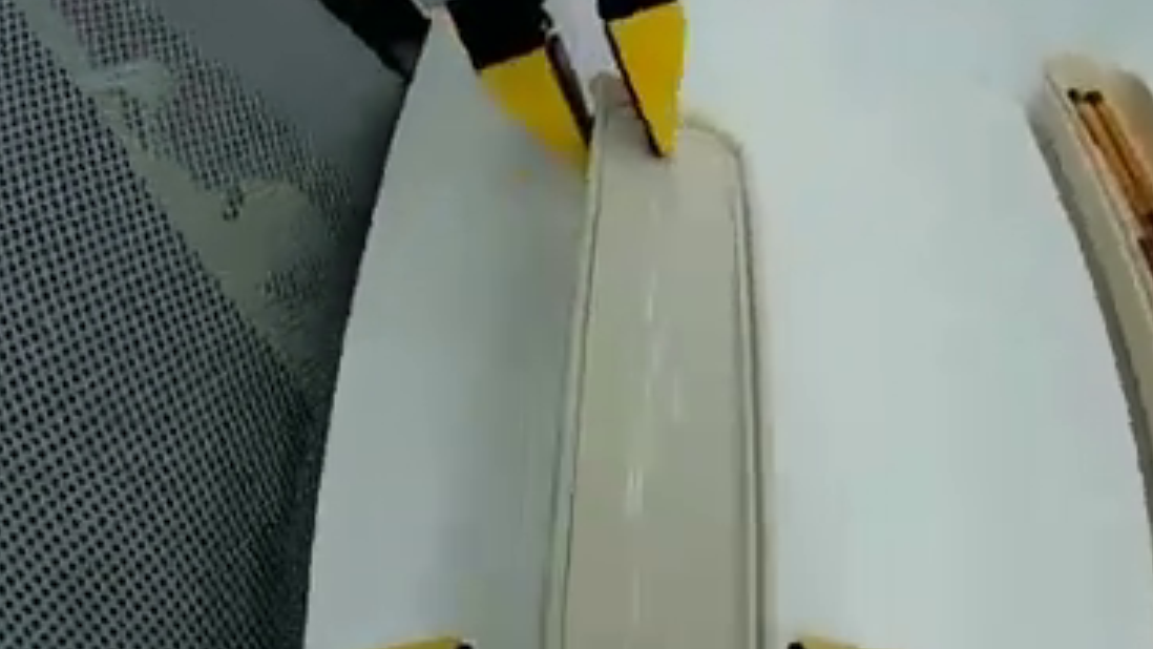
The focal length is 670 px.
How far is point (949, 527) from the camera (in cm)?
15.1
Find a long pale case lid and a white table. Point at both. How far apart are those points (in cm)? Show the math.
Long pale case lid: pixel (663, 562), depth ≈ 13.5 cm
White table: pixel (930, 278), depth ≈ 18.5 cm
Offset in the image plane ≈ 10.8 cm
Depth offset = 18.5 - 13.5 = 5.0 cm
Distance = sqrt(offset in the image plane^2 + depth offset^2) = sqrt(10.8^2 + 5.0^2) = 11.9 cm
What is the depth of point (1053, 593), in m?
0.14
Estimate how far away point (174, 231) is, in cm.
17.0
